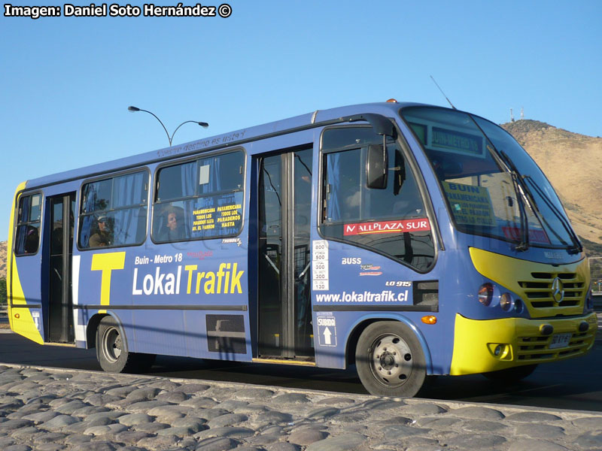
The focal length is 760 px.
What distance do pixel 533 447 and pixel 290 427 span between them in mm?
2011

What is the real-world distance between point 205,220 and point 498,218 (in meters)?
4.23

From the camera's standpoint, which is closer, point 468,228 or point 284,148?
point 468,228

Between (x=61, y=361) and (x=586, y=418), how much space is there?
439 inches

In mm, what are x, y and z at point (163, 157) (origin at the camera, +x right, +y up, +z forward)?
(-2016, 1000, 11148)

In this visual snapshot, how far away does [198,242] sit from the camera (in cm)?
1022

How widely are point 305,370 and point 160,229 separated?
3124 millimetres

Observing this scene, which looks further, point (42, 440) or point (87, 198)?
point (87, 198)

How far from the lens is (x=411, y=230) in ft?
24.4

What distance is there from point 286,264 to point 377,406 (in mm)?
2836

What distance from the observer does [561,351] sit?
751 centimetres

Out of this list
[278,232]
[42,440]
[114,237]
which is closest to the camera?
[42,440]

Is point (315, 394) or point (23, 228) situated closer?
point (315, 394)

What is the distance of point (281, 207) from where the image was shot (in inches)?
362

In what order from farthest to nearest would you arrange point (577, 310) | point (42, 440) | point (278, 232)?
point (278, 232), point (577, 310), point (42, 440)

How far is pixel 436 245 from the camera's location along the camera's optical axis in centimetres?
719

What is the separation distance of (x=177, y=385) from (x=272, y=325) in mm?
1352

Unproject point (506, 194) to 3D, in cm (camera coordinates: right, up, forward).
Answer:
(207, 31, 766)

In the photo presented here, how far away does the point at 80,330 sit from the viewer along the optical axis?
12.4 metres

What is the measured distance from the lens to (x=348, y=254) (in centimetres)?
802

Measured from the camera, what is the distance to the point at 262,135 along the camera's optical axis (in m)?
9.45

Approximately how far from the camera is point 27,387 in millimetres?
9344

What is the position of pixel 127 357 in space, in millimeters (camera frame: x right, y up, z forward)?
(-2645, -2014, 11578)
